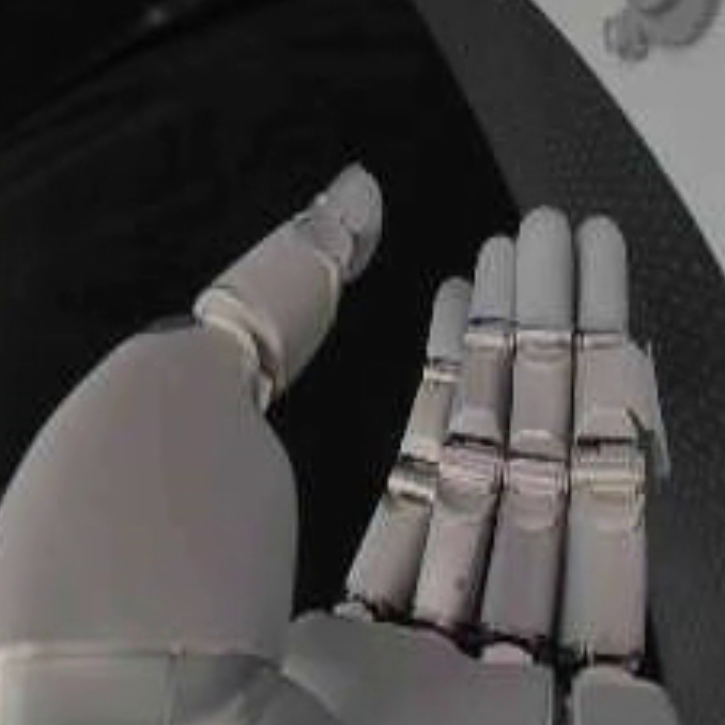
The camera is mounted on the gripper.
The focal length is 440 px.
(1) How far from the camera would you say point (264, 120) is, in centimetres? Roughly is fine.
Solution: Somewhere near 94 centimetres.
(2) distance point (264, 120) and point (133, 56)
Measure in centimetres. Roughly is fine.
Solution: Somewhere around 57 centimetres.
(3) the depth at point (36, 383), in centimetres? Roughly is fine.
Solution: Its depth is about 73 centimetres.
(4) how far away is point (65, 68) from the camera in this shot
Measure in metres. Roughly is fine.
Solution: Estimated at 1.03 metres.
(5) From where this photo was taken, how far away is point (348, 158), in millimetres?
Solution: Roughly 873 millimetres.
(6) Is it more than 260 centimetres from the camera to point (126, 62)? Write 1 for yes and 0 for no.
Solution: 0
